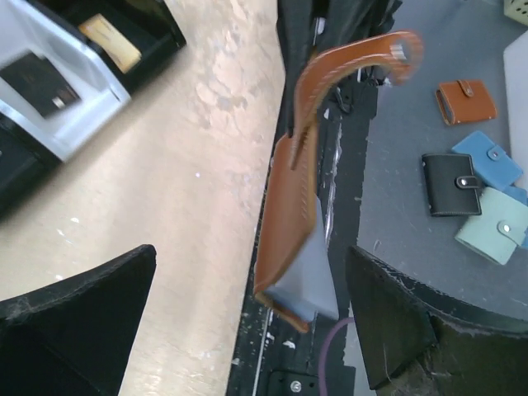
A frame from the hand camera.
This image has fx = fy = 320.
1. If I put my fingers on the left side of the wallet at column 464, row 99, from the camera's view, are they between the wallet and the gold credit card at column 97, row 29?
yes
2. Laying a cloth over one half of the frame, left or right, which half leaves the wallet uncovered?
left
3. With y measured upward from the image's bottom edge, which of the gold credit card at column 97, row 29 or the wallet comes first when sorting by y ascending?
the wallet
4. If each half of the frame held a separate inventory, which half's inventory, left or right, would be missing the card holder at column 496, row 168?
left
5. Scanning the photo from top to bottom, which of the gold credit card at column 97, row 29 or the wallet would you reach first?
the gold credit card
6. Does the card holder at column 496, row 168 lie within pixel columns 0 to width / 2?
no
